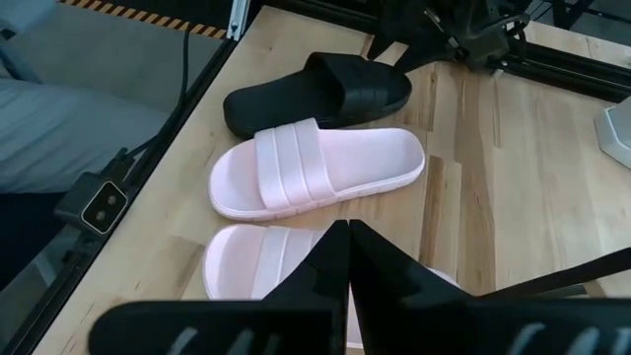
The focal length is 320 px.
If the items were numbered upward starting from the bottom of the picture, which of the black slide located at (x=347, y=90) or the pink slide located at (x=306, y=167) gets the larger number?
Options: the pink slide | the black slide

the black slide

If a printer prints this photo starting from its bottom edge, which of the black slide located at (x=347, y=90) or the pink slide located at (x=306, y=167) gets printed first?
Options: the pink slide | the black slide

the pink slide

